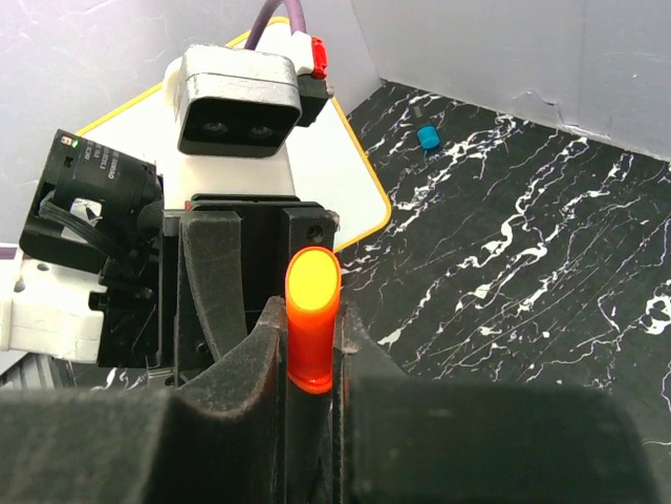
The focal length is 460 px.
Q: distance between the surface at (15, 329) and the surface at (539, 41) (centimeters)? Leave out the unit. 59.2
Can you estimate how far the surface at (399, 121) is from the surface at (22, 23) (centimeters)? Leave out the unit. 51.4
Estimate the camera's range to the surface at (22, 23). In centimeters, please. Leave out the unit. 53.2
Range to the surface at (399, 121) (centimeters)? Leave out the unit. 73.3
